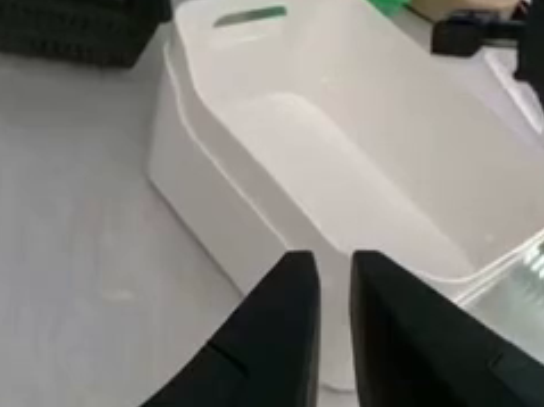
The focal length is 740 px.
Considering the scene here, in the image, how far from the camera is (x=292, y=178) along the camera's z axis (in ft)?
1.493

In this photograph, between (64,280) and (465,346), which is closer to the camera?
(465,346)

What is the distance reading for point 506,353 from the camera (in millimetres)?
75

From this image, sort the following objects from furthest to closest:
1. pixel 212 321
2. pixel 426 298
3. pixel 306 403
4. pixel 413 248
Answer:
pixel 413 248
pixel 212 321
pixel 426 298
pixel 306 403

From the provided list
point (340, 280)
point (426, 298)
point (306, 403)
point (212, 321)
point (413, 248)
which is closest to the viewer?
point (306, 403)

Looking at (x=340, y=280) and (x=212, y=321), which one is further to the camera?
(x=212, y=321)

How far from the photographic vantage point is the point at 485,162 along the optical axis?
41.1 cm

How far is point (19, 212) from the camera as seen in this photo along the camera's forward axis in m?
0.380

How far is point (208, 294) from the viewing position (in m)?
0.384

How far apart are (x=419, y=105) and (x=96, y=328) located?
0.734 ft

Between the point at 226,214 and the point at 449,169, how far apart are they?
142 millimetres

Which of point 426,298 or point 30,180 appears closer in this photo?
point 426,298

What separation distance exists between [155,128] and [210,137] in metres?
0.050

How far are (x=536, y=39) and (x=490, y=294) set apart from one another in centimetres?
15.6

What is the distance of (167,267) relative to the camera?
38.7 centimetres

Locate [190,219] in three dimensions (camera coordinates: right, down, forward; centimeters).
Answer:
(-4.4, 0.8, 40.4)

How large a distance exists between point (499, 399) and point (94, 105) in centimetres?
41.5

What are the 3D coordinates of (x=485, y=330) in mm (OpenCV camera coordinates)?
(23, 14, 81)

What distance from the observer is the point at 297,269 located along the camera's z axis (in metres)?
0.099

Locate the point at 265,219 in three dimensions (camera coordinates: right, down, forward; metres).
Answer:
(-0.003, 0.007, 0.352)

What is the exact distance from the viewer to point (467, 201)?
1.405 feet

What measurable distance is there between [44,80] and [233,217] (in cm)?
16.7

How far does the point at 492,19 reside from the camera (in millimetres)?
459
